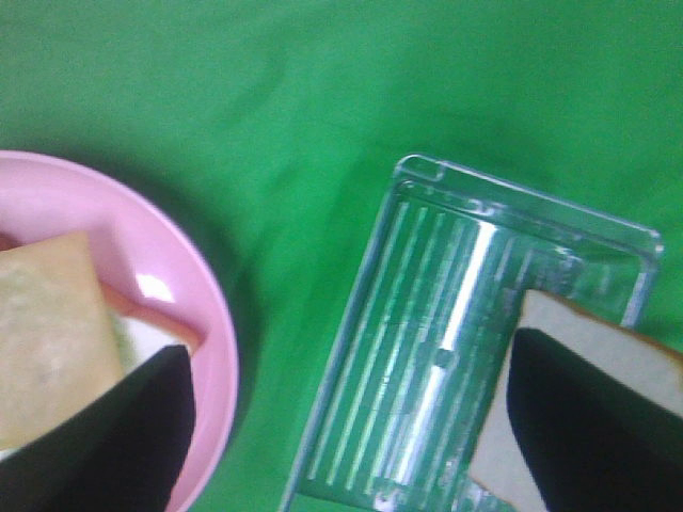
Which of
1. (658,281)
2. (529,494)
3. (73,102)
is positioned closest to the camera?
(529,494)

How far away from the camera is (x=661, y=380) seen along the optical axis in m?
0.208

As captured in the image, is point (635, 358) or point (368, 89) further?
point (368, 89)

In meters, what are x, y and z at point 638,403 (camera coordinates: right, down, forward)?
(0.048, 0.027, 0.087)

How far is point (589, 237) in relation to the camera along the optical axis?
0.269 m

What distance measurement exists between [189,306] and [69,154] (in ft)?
0.323

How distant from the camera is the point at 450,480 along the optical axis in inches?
12.12

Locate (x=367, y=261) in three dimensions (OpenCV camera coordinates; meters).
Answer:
(0.014, 0.014, 0.292)

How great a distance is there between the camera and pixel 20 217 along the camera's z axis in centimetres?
26.7

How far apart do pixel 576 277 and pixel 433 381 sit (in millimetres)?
100

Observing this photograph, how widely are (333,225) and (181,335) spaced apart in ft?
0.317

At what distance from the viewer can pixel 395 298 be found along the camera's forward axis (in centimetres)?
29.6

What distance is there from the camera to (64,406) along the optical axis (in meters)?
0.255

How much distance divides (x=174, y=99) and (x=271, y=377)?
0.156 metres

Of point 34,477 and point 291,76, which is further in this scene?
point 291,76

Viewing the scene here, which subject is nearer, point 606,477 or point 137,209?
point 606,477

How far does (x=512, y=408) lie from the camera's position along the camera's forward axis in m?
0.117

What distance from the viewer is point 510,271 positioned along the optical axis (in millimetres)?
302

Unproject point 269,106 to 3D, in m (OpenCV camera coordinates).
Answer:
(-0.038, -0.069, 0.281)

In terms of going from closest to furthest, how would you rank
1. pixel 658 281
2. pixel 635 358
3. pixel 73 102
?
pixel 635 358
pixel 73 102
pixel 658 281

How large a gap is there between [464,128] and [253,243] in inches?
5.17

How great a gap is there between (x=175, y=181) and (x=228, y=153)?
3.2 cm

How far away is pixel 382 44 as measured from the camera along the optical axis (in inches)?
11.16
